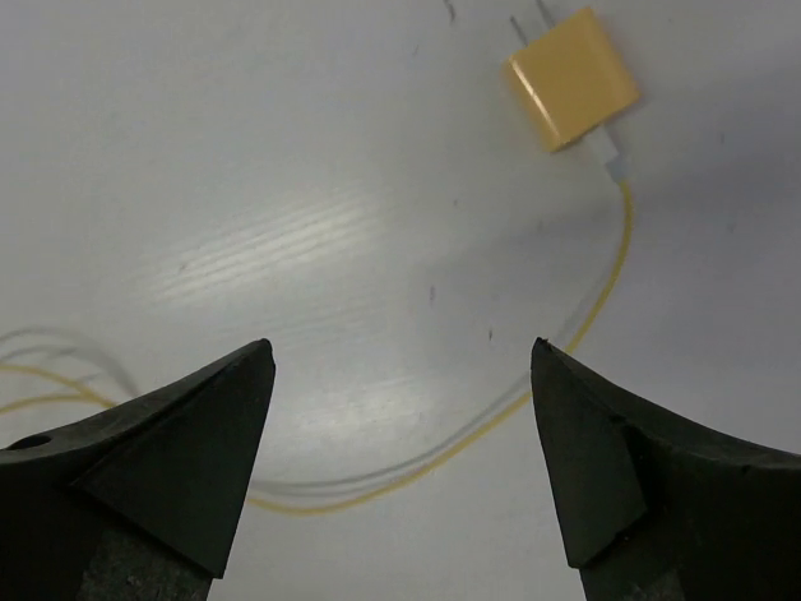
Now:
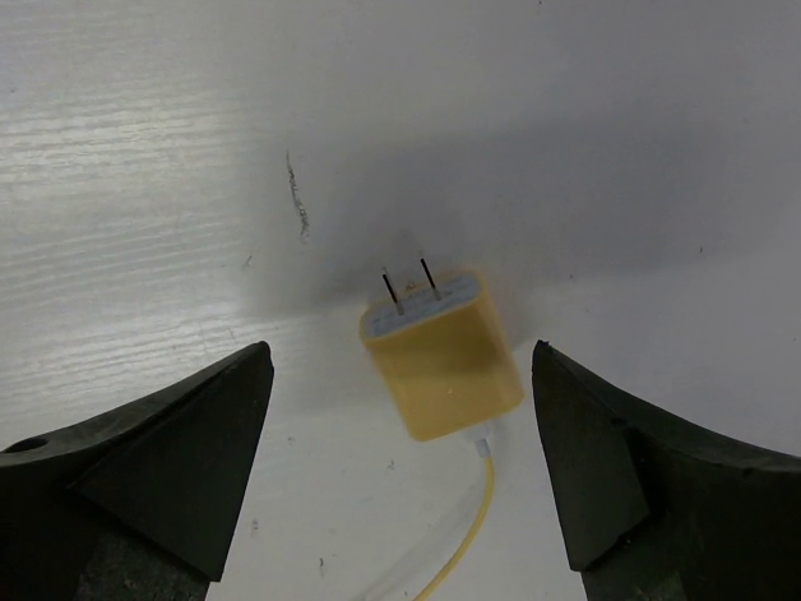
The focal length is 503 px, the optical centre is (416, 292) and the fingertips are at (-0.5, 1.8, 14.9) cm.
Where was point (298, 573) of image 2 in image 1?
[471, 346]
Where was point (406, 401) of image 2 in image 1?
[541, 107]
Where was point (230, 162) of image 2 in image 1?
out of view
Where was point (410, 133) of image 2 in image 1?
out of view
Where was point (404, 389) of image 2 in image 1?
[538, 96]
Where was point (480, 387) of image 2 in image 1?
[599, 85]
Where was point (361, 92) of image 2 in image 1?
out of view
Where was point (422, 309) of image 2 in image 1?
[541, 36]
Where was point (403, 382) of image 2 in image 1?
[535, 90]
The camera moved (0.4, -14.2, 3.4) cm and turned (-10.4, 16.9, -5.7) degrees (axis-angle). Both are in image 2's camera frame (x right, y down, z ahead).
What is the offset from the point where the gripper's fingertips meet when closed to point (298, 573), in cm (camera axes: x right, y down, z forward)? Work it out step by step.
In image 1: (471, 346)
Lens distortion: small
Corrected for the turn = (471, 346) rotated by (10.4, -16.9, 5.7) degrees = (320, 252)
Shift in y = 252 − 573 = -321 px
Pixels from centre = 252 − 292 = -40 px
Depth = (focal length × move down − pixels from centre × move ahead) / shift = (503 × (-14.2) − (-40) × 3.4) / (-321) = (-7142.6 − (-136)) / (-321) = -7006.6 / (-321) = 21.8 cm
Right of the camera = (x − centre x) × depth / focal length = (298 − 416) × 21.8 / 503 = -5.1 cm
Down from the camera = (y − centre y) × depth / focal length = (573 − 292) × 21.8 / 503 = 12.2 cm
Offset = (right, down, depth) − fingertips = (-5.1, 12.2, 21.8) − (-0.5, 1.8, 14.9) = (-4.6, 10.4, 6.9) cm
Between the fingers? no
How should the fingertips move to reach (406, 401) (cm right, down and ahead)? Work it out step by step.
In image 1: (541, 107)
Lens distortion: small
Corrected for the turn = (541, 107) rotated by (10.4, -16.9, 5.7) degrees = (417, 10)
Shift in y = 10 − 401 = -391 px
Pixels from centre = 10 − 292 = -282 px
Depth = (focal length × move down − pixels from centre × move ahead) / shift = (503 × (-14.2) − (-282) × 3.4) / (-391) = (-7142.6 − (-958.8)) / (-391) = -6183.8 / (-391) = 15.8 cm
Right of the camera = (x − centre x) × depth / focal length = (406 − 416) × 15.8 / 503 = -0.3 cm
Down from the camera = (y − centre y) × depth / focal length = (401 − 292) × 15.8 / 503 = 3.4 cm
Offset = (right, down, depth) − fingertips = (-0.3, 3.4, 15.8) − (-0.5, 1.8, 14.9) = (0.2, 1.6, 0.9) cm
Between the fingers? maybe
